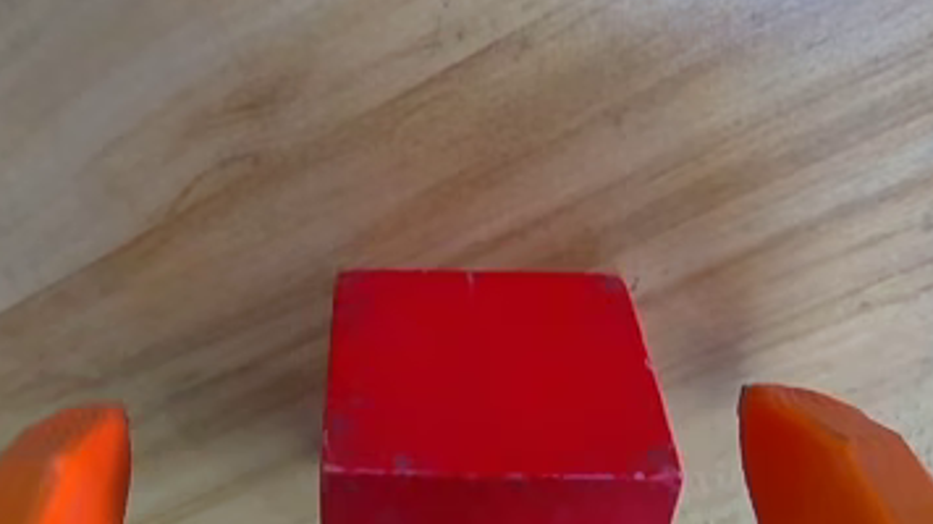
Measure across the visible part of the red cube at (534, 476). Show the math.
Actual size ≈ 3.8 cm
Opposite edges: (321, 476), (680, 476)
Apparent size = 680 - 321 = 359 px
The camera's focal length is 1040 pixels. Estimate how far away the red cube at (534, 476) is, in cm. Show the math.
Depth = focal length · actual size / apparent size = 1040 · 3.8 / 359 = 11.0 cm
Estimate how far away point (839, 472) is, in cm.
11.1
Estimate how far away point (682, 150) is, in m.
0.132
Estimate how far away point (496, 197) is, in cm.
13.7
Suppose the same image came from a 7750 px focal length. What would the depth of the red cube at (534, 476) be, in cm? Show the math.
Depth = focal length · actual size / apparent size = 7750 · 3.8 / 359 = 82.0 cm
